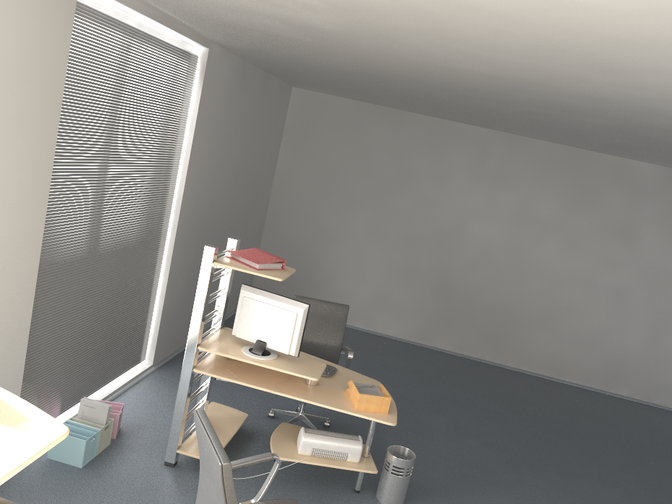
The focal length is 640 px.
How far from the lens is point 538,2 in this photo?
2.18 meters

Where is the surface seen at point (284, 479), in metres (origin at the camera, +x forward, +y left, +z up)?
(4.55, 0.37, -1.62)

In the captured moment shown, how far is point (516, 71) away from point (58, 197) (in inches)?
111

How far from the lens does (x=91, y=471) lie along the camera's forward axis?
4142 millimetres

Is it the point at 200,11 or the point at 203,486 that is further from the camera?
the point at 200,11

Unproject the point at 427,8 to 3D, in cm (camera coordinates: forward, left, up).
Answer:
(261, -37, 99)

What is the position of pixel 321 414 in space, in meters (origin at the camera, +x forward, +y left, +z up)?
(5.78, 0.13, -1.47)

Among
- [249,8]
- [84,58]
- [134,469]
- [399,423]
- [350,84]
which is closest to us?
[249,8]

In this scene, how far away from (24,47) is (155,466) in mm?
2755

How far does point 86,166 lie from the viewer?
414 cm

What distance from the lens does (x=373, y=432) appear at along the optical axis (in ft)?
14.8

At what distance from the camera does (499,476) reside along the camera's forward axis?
532 centimetres

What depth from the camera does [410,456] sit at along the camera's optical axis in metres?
4.60

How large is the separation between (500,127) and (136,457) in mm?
5375

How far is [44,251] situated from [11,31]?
4.44ft

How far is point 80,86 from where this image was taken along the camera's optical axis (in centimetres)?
387

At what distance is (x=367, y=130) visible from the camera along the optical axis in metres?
8.40

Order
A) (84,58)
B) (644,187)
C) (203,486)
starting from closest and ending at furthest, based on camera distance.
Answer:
(203,486), (84,58), (644,187)

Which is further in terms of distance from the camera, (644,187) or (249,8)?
(644,187)

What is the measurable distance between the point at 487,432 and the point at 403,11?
4579mm

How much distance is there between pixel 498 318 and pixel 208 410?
15.3 feet

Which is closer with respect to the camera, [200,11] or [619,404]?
[200,11]

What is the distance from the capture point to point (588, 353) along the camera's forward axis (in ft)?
27.3
